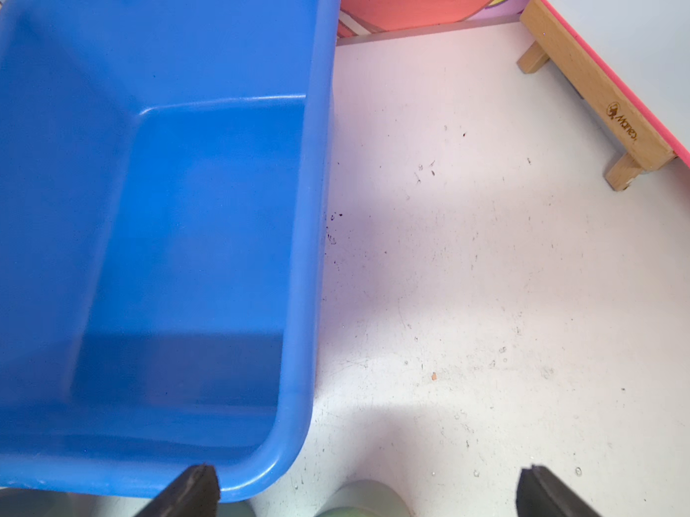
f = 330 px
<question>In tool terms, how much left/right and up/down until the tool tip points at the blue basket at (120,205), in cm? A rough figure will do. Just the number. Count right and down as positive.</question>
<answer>(-29, -1)</answer>
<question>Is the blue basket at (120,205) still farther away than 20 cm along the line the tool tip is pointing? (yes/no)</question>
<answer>yes</answer>
